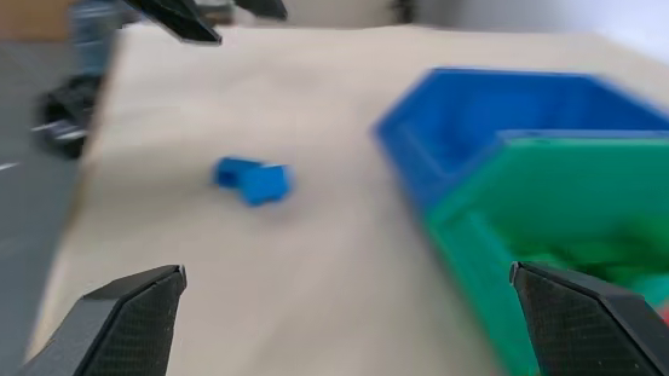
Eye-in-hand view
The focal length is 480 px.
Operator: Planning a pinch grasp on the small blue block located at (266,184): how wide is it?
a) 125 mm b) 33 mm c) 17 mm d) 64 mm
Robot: b
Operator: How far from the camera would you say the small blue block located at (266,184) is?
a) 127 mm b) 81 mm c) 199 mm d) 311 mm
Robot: d
